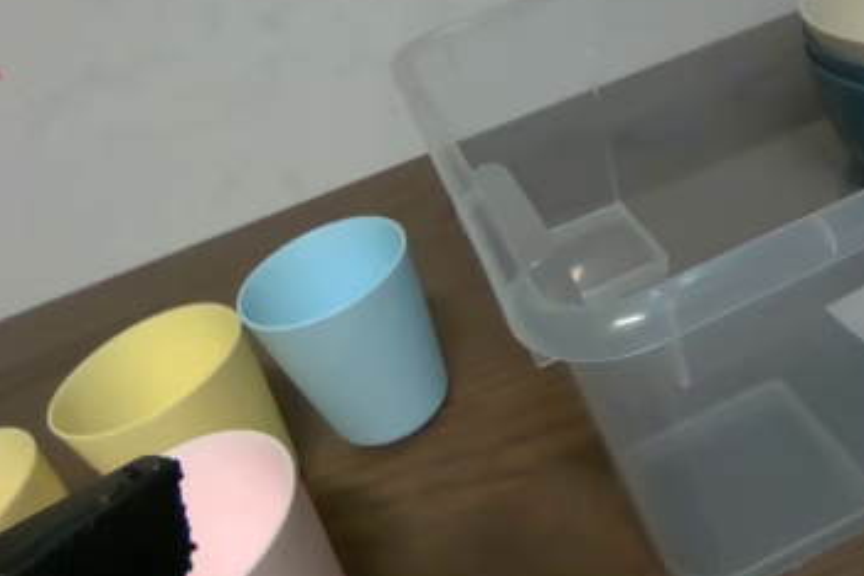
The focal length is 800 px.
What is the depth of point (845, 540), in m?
0.26
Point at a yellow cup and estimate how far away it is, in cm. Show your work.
Pixel: (205, 385)
Opposite edges: (50, 403), (259, 371)
Apparent size = √((259 - 50)² + (403 - 371)²) = 211 px
Physical size ≈ 8.2 cm
Depth = focal length × physical size / apparent size = 800 × 8.2 / 211 = 31.1 cm
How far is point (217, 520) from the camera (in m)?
0.27
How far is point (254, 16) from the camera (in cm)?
54.8
